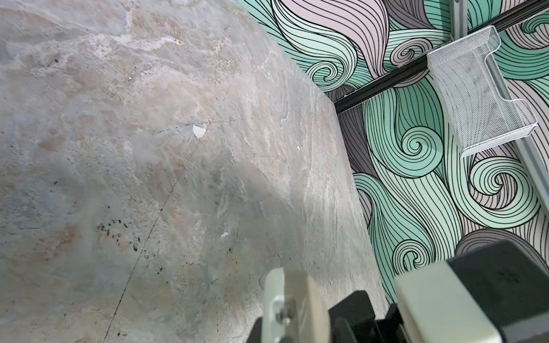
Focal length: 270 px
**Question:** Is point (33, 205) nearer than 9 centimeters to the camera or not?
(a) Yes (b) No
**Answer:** b

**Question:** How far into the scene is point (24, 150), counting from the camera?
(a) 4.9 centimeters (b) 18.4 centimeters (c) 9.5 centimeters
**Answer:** b

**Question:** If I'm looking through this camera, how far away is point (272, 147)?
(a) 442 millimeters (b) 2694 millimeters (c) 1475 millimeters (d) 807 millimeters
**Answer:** a

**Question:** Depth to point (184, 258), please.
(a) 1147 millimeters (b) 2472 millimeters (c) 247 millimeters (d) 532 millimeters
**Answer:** c

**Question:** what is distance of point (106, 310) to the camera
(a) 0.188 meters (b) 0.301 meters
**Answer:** a

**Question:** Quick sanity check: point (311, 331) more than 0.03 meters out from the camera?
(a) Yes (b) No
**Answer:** a

